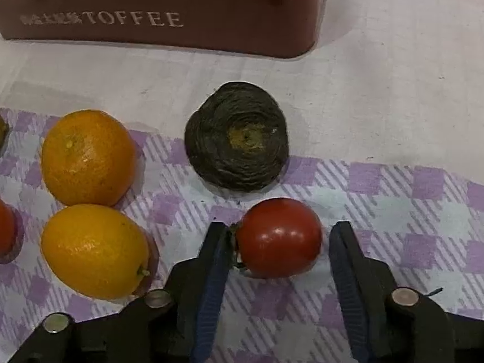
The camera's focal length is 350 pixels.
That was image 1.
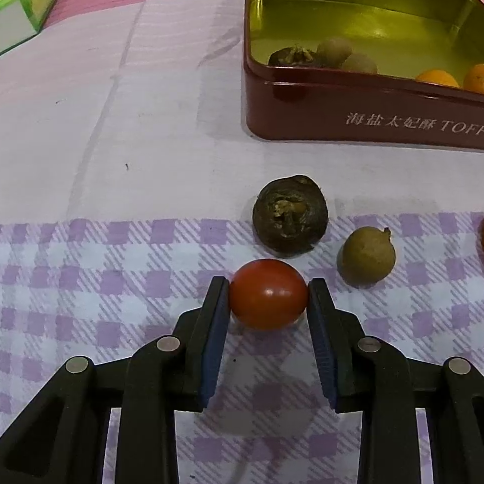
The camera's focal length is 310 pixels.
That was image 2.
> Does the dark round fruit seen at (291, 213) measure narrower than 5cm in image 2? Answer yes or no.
Yes
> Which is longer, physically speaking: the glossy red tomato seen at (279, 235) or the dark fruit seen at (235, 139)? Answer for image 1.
The dark fruit
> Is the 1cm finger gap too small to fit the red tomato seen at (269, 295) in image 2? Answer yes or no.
Yes
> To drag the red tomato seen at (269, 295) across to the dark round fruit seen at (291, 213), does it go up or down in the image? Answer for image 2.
Up
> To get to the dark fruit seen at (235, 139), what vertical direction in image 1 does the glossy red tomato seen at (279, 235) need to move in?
Up
